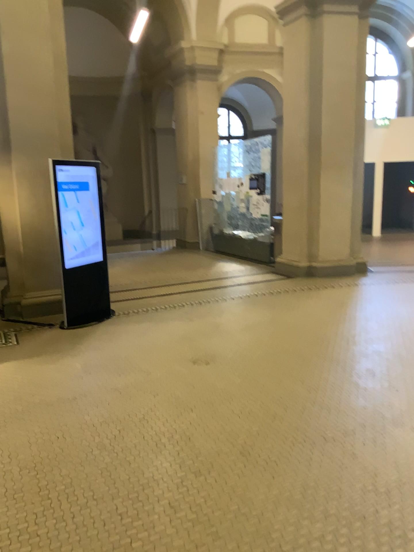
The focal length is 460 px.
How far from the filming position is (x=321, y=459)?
8.22 ft

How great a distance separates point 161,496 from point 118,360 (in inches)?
74.9

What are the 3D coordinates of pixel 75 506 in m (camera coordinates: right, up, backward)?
(-0.63, -1.13, -2.18)

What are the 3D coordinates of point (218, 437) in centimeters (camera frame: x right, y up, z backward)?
(7, -101, -274)

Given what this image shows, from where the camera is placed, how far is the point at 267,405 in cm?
312

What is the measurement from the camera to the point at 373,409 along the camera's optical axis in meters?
3.05

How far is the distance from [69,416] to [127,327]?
194cm

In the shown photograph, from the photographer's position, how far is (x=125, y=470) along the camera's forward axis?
2.46 metres

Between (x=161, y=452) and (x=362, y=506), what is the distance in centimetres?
109

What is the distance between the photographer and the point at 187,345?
4371 millimetres

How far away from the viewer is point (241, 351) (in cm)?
416

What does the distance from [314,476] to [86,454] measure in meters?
1.27

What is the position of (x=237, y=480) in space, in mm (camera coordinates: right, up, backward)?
(160, -1084, -2342)

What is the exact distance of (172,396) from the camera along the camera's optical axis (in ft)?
10.8

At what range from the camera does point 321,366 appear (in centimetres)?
377

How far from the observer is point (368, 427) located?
2.83 meters
